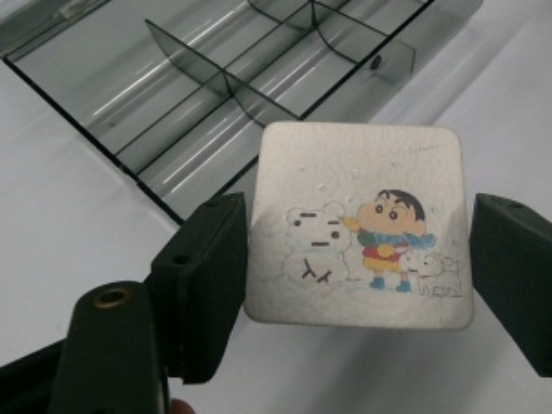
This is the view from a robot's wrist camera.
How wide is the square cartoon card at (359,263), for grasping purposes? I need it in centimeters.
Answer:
5.2 centimeters
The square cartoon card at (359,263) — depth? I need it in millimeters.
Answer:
91 millimeters
